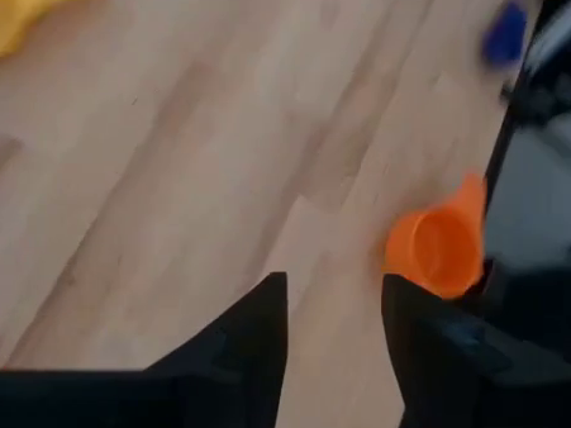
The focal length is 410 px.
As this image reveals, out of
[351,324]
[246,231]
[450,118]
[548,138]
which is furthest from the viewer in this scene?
[548,138]

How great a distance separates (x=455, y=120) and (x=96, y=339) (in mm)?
425

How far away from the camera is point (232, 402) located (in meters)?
0.050

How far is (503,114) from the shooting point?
49.9 centimetres

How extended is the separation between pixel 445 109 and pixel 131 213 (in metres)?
0.355

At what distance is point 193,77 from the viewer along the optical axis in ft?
1.192

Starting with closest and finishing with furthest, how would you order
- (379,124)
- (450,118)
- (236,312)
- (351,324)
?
(236,312), (351,324), (379,124), (450,118)

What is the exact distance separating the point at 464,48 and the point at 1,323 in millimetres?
536

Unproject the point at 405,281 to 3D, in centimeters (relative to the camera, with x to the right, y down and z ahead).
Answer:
(2.9, 1.6, 9.8)

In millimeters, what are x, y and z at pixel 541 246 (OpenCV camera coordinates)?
(1059, 134, 1640)

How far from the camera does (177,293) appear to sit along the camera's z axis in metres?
0.339

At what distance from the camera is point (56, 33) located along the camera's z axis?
32.8 cm

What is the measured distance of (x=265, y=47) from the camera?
0.392 m

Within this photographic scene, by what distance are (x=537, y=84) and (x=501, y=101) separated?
0.242m

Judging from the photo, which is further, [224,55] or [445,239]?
[445,239]

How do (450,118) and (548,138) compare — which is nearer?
(450,118)

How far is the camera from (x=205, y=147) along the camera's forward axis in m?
0.360

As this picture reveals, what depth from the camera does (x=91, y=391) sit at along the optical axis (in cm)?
3.5

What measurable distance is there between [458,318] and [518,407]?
0.091ft

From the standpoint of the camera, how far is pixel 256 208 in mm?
371

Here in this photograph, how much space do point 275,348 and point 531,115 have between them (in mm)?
550

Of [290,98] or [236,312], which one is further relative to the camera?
[290,98]

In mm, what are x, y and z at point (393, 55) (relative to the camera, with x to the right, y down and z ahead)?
(118, -174, 446)
